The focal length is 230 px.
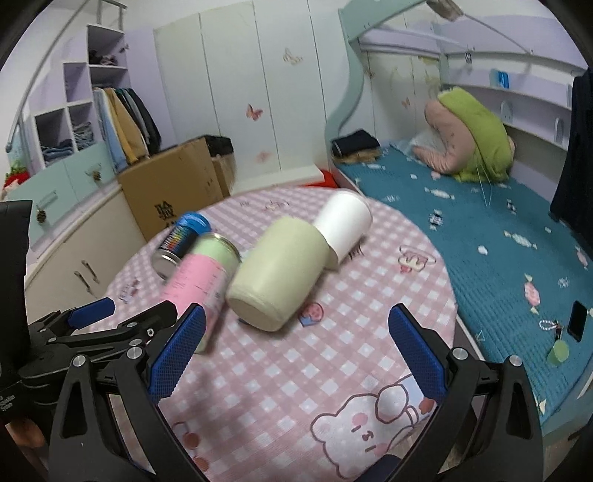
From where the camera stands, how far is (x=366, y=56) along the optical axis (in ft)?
4.113

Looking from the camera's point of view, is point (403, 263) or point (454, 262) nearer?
point (403, 263)

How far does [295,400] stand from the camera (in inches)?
6.29

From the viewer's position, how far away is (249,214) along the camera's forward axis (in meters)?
0.457

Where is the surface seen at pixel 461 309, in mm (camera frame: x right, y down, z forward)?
(434, 178, 471)

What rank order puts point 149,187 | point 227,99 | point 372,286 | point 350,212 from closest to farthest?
point 372,286
point 350,212
point 149,187
point 227,99

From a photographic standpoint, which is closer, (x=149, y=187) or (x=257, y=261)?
(x=257, y=261)

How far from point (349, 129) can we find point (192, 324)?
5.909 ft

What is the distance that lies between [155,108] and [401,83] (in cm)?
189.1

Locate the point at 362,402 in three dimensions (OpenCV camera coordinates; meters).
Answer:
(0.053, 0.131, 0.147)

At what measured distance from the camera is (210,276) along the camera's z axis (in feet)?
0.758

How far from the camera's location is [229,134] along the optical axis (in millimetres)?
1510

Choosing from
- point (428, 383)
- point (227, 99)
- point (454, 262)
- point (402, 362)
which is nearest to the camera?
point (428, 383)

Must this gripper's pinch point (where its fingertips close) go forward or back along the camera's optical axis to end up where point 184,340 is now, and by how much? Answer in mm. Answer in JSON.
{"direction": "back", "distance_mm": 45}

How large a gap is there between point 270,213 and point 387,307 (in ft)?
0.963

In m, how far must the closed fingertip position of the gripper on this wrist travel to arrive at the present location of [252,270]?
0.088

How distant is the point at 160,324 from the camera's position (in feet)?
0.390

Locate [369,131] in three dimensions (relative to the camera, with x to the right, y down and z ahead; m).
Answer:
(0.575, -0.872, 1.607)

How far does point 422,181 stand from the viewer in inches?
43.69

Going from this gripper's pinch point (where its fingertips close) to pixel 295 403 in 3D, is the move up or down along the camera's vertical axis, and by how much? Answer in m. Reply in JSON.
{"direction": "down", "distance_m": 0.099}

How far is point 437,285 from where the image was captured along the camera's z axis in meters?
0.227

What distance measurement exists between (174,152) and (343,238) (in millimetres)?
947

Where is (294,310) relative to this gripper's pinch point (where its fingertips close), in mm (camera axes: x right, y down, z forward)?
(-4, 30, 85)

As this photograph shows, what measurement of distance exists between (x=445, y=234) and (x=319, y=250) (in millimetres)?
706

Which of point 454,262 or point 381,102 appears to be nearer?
point 454,262

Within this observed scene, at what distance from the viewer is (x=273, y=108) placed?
1.457 m

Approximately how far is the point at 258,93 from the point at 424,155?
4.030ft
